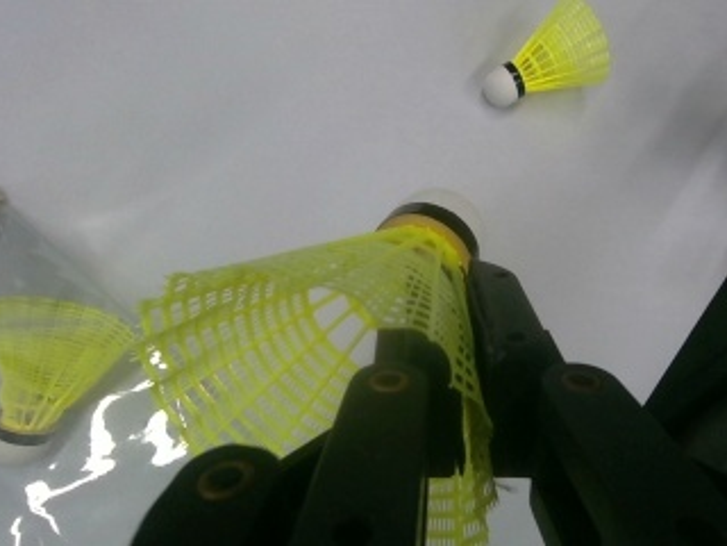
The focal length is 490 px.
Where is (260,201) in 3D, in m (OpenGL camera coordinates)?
(-0.065, 0.045, -0.320)

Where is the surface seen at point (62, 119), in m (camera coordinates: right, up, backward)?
(-0.178, 0.091, -0.310)

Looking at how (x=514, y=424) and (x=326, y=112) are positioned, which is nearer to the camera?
(x=514, y=424)

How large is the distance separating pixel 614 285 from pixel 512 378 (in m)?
0.316

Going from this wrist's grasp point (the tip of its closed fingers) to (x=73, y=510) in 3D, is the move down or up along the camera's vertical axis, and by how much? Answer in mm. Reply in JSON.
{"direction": "down", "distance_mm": 121}

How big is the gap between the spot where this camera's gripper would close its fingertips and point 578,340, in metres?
0.262

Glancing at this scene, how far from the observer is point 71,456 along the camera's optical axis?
28.3cm

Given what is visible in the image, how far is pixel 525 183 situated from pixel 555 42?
0.096 m

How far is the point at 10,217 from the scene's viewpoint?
0.298 metres

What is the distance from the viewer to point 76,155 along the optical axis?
0.308 metres

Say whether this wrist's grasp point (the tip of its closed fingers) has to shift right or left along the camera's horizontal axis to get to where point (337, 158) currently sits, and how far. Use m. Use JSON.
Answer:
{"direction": "left", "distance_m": 0.037}

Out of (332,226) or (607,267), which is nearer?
(332,226)

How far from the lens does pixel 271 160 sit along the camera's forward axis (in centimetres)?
32.5

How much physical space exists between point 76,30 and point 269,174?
144 millimetres

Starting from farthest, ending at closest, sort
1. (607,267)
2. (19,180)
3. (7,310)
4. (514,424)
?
(607,267)
(19,180)
(7,310)
(514,424)

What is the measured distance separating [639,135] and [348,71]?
23.0 cm

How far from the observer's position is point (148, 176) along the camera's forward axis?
31.3cm

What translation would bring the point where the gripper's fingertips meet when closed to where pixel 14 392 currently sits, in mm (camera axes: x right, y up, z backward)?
(-189, -51, -143)

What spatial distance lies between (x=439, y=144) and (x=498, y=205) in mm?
60

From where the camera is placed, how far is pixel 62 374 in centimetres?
26.1

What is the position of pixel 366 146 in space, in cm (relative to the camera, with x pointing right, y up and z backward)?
(0.3, 8.6, -33.6)

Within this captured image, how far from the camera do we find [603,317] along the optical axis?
1.119ft

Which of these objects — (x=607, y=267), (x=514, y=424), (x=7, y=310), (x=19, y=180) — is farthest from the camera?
(x=607, y=267)

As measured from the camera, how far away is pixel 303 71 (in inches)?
13.28

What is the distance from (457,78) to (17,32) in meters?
0.277

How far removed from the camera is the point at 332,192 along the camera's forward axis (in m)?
0.328

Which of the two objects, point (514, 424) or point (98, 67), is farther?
point (98, 67)
